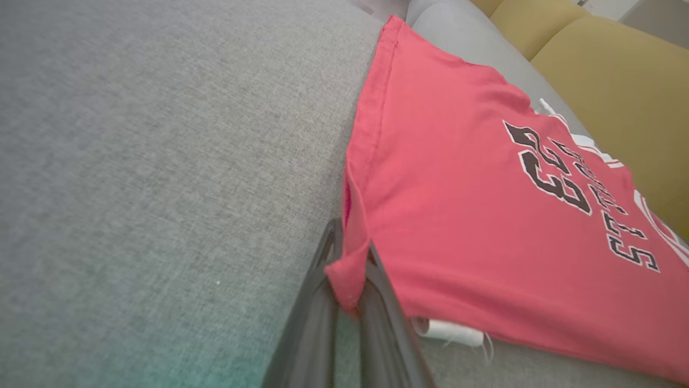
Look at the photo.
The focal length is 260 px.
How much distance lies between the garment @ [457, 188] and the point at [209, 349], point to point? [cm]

My estimate is 14.6 centimetres.

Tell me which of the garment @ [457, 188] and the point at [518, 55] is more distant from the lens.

The point at [518, 55] is more distant.

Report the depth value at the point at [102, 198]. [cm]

Depth: 8.5 centimetres.

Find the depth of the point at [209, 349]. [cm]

7.8 centimetres or so.

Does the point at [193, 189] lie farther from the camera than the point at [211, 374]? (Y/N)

Y

